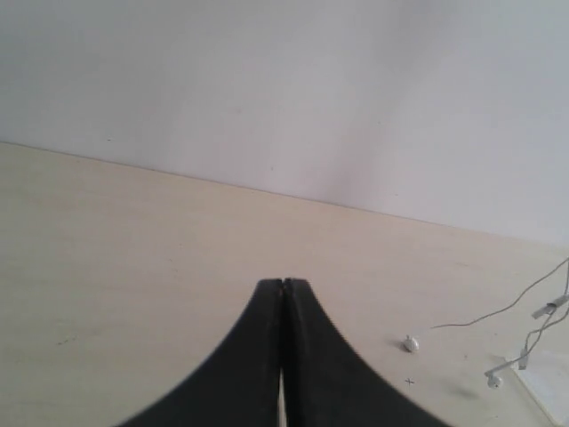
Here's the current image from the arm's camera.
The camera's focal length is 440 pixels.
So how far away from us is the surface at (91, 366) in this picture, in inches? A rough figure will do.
14 in

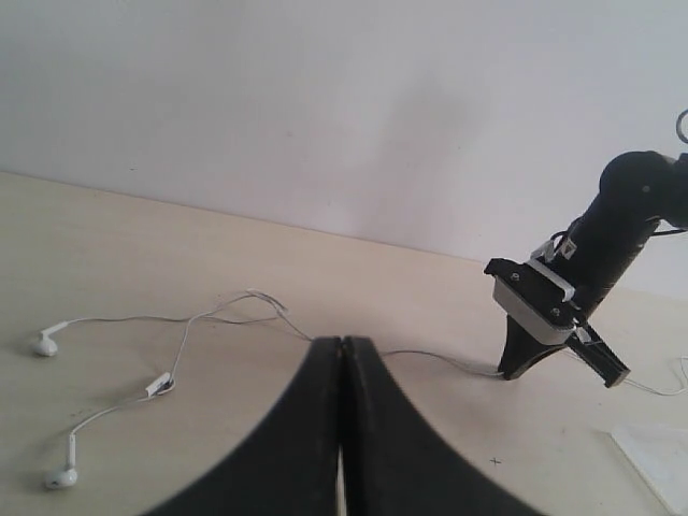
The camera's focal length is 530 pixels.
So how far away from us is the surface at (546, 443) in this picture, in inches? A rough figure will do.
19 in

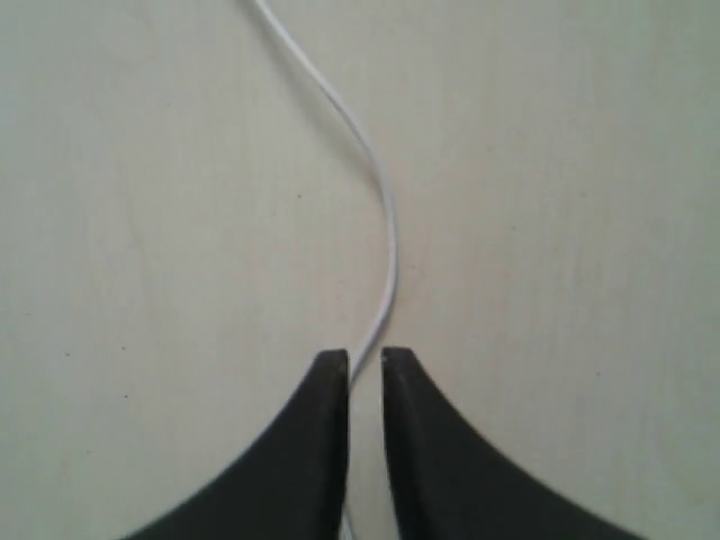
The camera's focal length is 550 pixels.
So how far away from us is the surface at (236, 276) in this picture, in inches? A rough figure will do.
6 in

